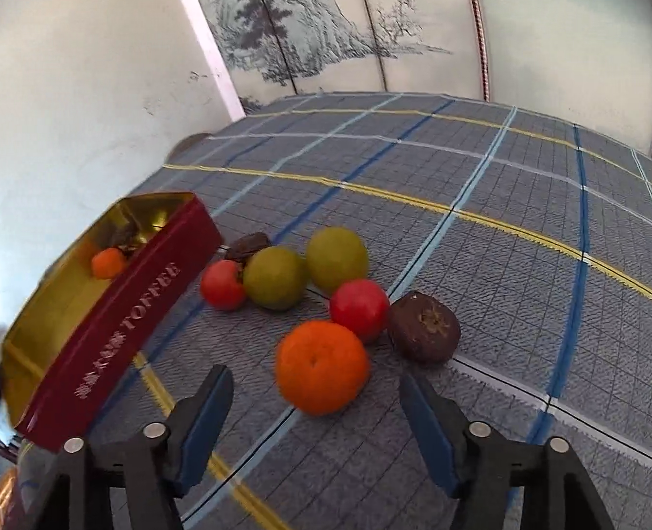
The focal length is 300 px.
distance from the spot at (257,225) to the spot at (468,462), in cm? 23.1 centimetres
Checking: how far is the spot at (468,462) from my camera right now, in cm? 5.8 centimetres
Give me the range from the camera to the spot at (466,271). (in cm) 16.4 centimetres
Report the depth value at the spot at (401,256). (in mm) 185 millimetres
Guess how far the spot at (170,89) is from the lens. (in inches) 52.1 inches
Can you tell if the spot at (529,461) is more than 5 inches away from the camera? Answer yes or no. no
